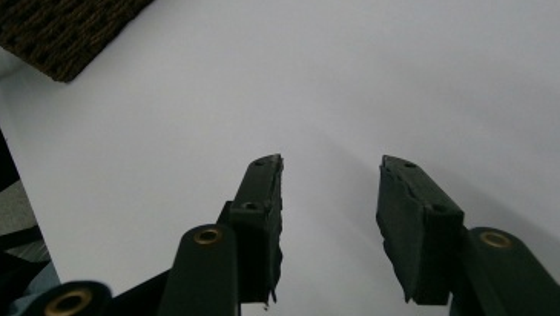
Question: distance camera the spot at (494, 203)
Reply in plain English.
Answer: 133 mm or so.

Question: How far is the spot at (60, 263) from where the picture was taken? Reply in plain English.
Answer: Approximately 227 mm.

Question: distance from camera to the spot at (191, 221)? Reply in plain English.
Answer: It's roughly 196 mm from the lens.

